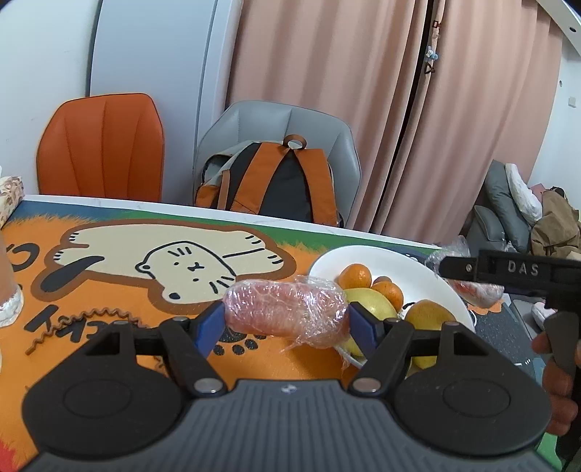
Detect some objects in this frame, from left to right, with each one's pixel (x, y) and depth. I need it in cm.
orange chair: [112, 146], 75.5 cm
gray chair: [251, 120], 75.0 cm
orange black backpack: [289, 180], 67.4 cm
pink curtain: [354, 61], 116.9 cm
orange fruit: [355, 275], 29.2 cm
yellow green pear: [373, 301], 21.7 cm
orange fruit: [392, 292], 27.1 cm
white plate: [417, 282], 32.8 cm
yellow green pear: [425, 314], 22.9 cm
gray armchair: [495, 219], 156.9 cm

